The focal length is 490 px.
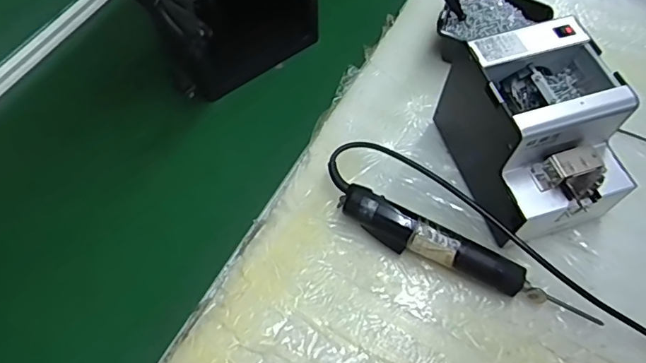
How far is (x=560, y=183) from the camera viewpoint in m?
0.485

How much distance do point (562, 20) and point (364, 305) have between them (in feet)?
1.171

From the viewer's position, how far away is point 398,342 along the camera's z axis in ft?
1.611

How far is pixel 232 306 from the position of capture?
50.6 cm

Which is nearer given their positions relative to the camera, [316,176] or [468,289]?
[468,289]

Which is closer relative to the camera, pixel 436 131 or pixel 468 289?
pixel 468 289

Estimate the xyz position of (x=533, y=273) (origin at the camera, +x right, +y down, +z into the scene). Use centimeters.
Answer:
(22.4, 9.8, 52.8)

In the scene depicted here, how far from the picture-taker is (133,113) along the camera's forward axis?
0.755m

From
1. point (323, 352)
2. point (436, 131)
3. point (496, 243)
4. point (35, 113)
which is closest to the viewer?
point (323, 352)

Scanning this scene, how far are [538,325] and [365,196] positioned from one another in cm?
21.7

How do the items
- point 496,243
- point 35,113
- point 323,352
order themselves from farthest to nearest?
point 35,113
point 496,243
point 323,352

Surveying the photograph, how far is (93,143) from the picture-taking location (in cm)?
75.4

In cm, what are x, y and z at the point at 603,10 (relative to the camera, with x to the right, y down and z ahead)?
(41.1, -25.0, 72.8)

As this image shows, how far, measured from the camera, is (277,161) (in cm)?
75.6

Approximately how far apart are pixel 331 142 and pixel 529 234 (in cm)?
24.9

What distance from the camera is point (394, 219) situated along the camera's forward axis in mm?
526

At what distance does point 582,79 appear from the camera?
0.516 m

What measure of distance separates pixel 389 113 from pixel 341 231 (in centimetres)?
17.8

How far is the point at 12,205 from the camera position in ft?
2.289

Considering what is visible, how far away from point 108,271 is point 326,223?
0.402 meters

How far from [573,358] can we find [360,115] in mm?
351

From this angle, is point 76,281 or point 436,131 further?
point 76,281

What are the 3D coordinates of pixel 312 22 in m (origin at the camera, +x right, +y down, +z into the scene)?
(-0.014, -0.223, 0.691)
